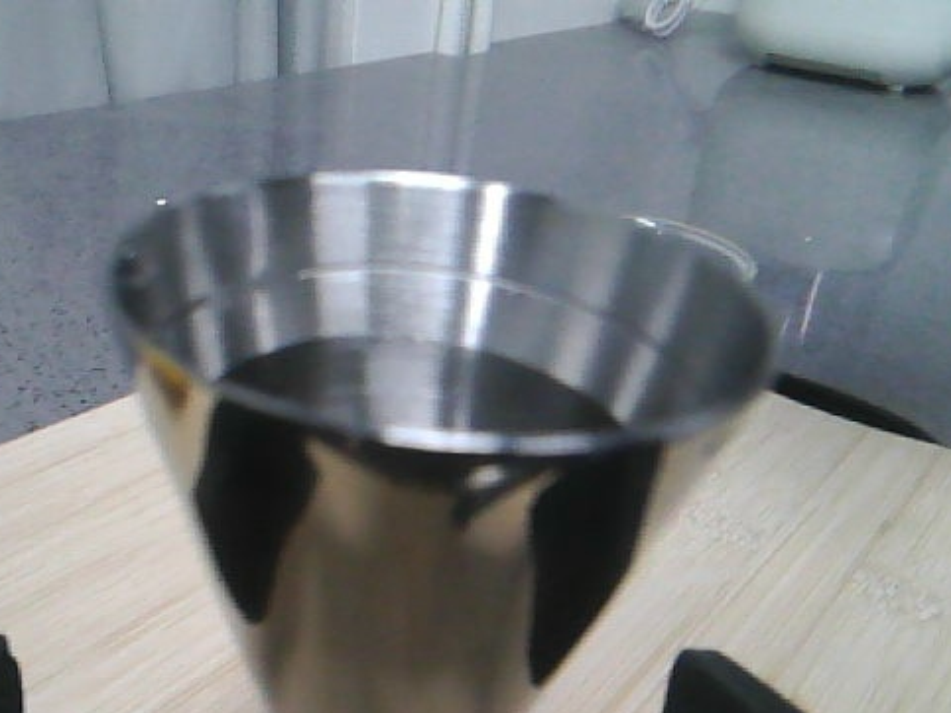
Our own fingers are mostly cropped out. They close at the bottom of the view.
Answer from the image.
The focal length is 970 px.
What's the image-vertical offset of the jigger at column 434, row 394 from the gripper's line in the wrist camera, in inches? Use signs: + is up.
Answer: +1.6
